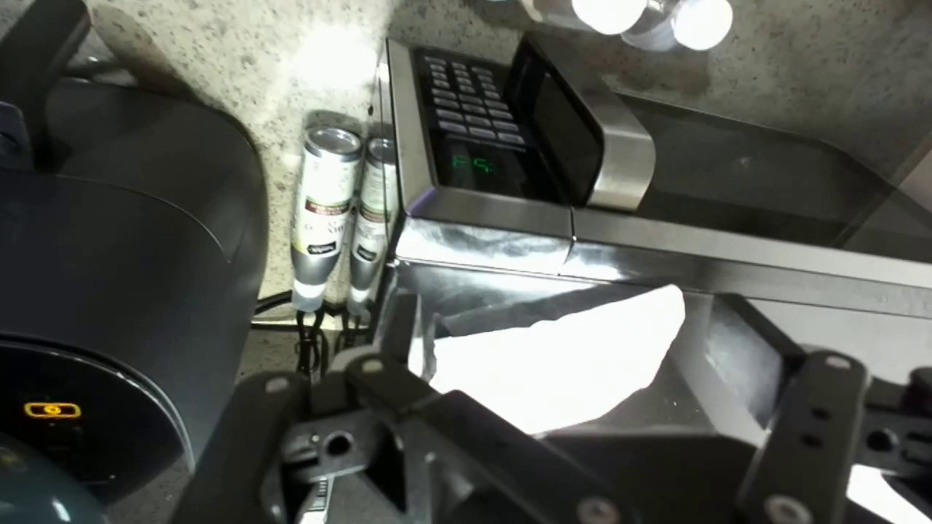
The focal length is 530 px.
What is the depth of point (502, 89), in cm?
40.5
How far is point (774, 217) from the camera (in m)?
0.361
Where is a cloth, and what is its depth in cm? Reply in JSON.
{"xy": [561, 356], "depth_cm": 33.4}
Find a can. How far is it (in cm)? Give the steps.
Location: (320, 211)
Opposite edges: (295, 215), (351, 223)
Apparent size = √((351 − 295)² + (223 − 215)²) = 57 px
True size ≈ 5.4 cm
Distance = focal length × true size ÷ apparent size = 530 × 5.4 ÷ 57 = 50.2 cm
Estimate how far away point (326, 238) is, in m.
0.536
